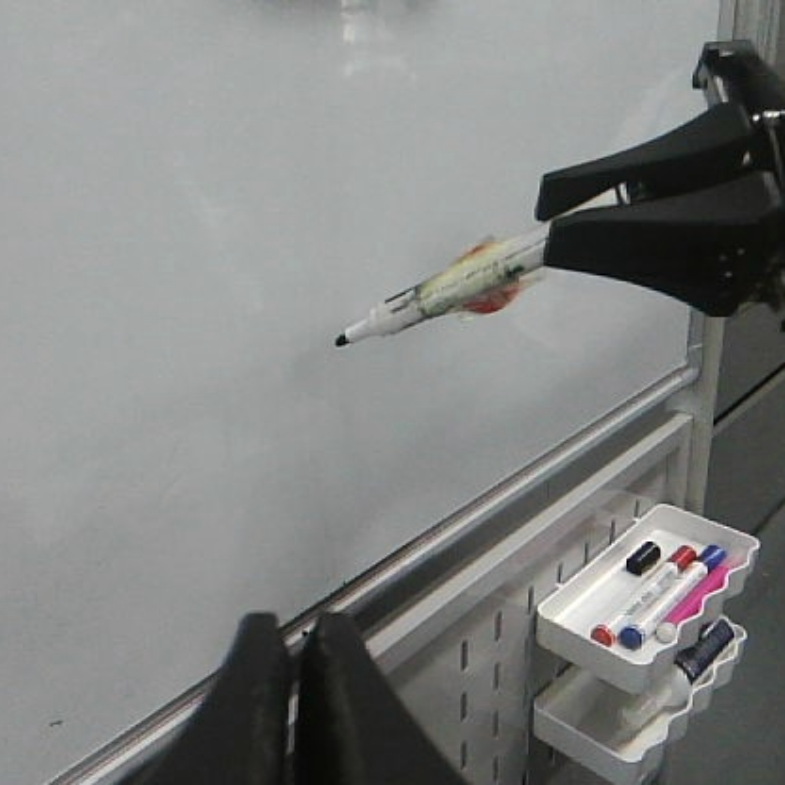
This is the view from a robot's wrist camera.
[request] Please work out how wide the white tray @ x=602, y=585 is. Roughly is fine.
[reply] Roughly 10 centimetres
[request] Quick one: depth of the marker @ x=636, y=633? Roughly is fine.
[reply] Roughly 65 centimetres
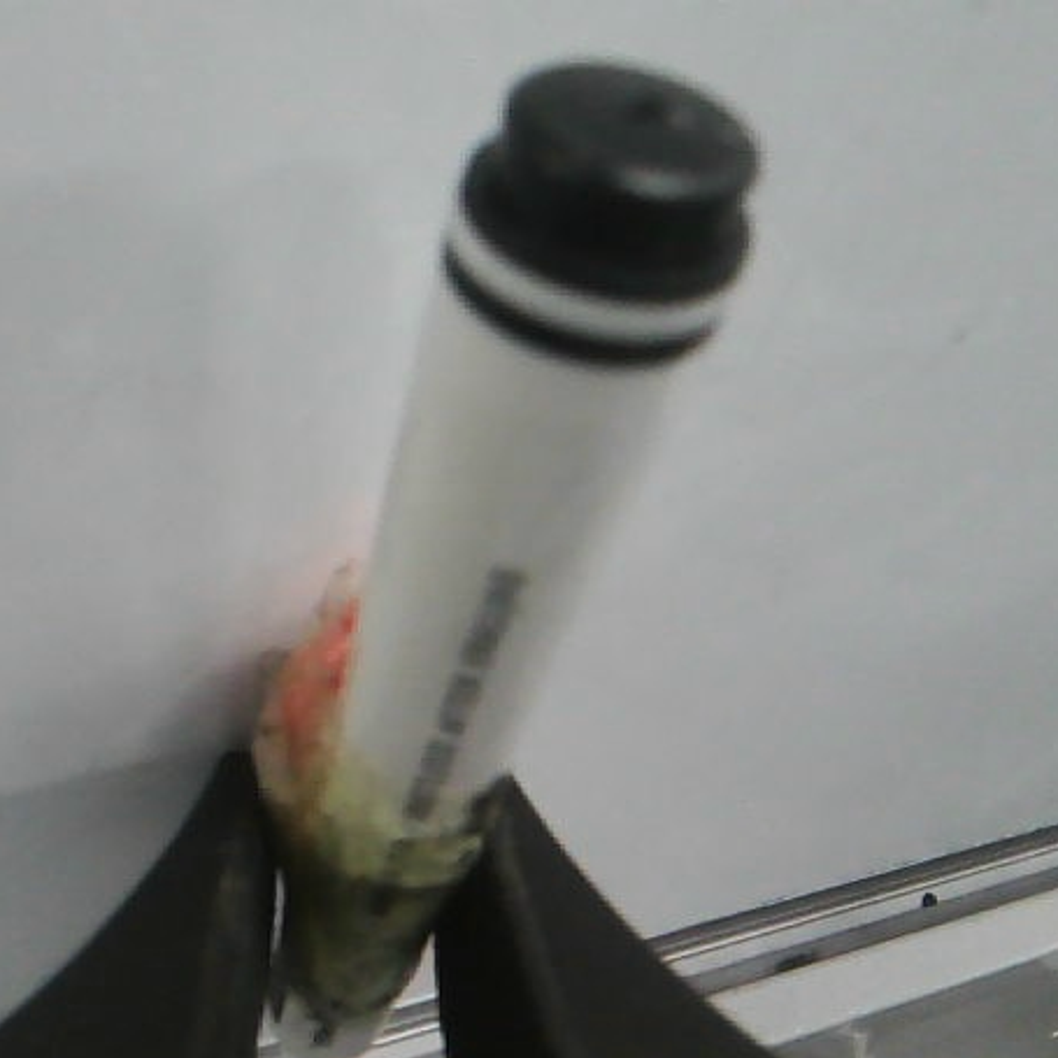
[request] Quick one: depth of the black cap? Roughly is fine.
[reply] Roughly 5 centimetres
